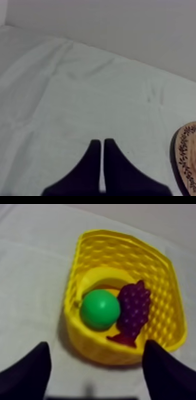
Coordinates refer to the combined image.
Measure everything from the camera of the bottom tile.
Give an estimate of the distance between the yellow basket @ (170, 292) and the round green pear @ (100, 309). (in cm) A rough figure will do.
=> 13 cm.
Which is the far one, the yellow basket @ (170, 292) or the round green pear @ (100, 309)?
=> The yellow basket.
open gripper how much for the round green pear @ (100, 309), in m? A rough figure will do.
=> 0.06 m.
